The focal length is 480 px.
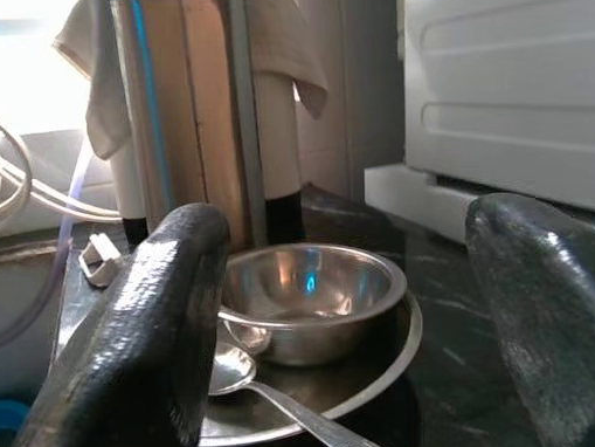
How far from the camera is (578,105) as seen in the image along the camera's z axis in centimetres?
36.9

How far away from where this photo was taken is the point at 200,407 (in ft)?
0.241

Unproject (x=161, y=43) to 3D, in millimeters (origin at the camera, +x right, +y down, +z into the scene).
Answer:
(-106, -140, 354)

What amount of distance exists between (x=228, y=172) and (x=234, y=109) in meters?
0.053

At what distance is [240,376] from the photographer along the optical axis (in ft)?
0.795

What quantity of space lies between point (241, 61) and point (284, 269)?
18.0 cm

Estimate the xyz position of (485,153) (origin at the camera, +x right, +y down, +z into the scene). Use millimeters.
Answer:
(180, -68, 457)

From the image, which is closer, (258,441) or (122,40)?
(258,441)

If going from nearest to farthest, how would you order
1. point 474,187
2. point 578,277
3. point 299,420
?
point 578,277
point 299,420
point 474,187

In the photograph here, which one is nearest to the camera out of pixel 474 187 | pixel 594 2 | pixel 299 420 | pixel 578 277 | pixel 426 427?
pixel 578 277

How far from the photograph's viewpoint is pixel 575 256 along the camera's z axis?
7.0 centimetres

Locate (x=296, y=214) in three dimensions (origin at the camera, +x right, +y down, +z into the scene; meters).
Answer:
(-0.003, -0.011, 0.548)

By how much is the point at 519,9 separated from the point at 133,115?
0.334 meters

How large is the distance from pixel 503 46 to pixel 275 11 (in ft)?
0.734

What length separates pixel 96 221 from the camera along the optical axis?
509 millimetres

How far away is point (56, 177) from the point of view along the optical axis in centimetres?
53.9

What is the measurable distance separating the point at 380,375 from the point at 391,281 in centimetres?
5.4

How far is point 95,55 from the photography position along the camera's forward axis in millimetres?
423

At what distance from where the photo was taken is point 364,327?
248 mm

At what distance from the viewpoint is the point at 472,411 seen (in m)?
0.239

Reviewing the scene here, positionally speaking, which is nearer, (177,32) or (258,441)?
(258,441)

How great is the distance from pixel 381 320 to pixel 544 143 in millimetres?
249

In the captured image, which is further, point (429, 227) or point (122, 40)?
point (429, 227)
